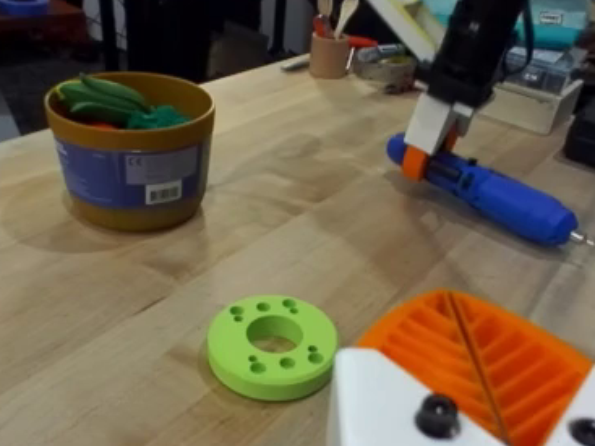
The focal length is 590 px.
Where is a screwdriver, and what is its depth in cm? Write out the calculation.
Location: (519, 208)
Edge pixels: (428, 162), (592, 244)
Size in the image = sqrt((592 - 428)^2 + (244 - 162)^2) = 183 px
True size ≈ 17.0 cm
Depth = focal length * true size / size in the image = 590 * 17.0 / 183 = 54.8 cm
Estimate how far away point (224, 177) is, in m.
0.581
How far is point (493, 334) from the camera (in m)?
0.124
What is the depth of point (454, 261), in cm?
50.2
